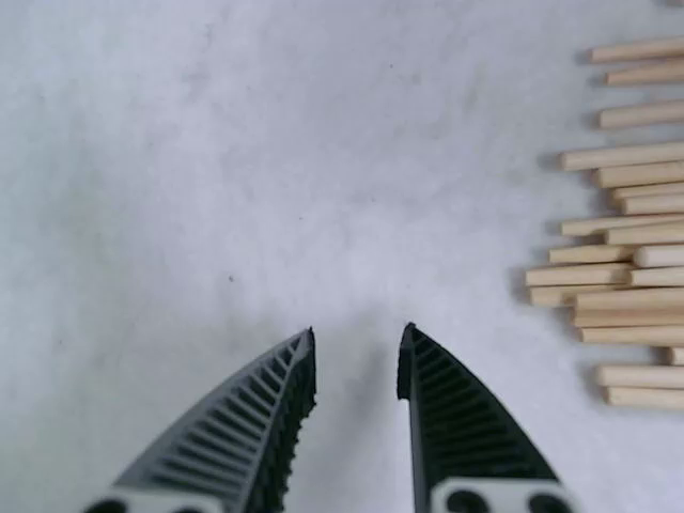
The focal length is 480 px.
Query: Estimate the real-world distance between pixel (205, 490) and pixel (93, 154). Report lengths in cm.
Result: 10.7 centimetres
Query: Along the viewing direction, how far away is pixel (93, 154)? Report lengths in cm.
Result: 14.5 centimetres
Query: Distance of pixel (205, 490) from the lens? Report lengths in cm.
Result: 7.9 centimetres
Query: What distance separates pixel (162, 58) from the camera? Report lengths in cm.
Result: 14.6 centimetres
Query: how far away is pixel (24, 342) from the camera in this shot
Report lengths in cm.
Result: 14.2 centimetres
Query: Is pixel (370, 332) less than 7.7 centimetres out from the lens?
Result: no
